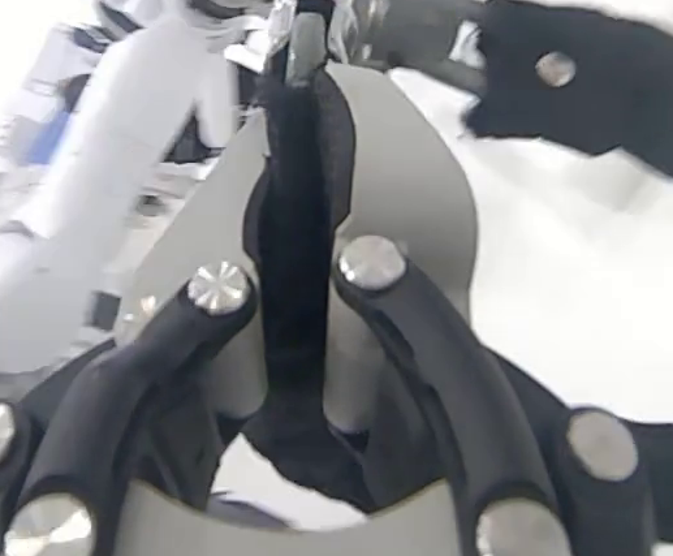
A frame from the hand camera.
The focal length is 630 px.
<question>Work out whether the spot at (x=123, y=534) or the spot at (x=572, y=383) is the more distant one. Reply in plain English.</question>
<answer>The spot at (x=572, y=383) is the more distant one.</answer>
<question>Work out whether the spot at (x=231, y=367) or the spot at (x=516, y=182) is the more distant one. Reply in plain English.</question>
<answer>The spot at (x=516, y=182) is the more distant one.</answer>
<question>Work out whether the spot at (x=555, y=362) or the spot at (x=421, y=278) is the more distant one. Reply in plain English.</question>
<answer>The spot at (x=555, y=362) is the more distant one.</answer>
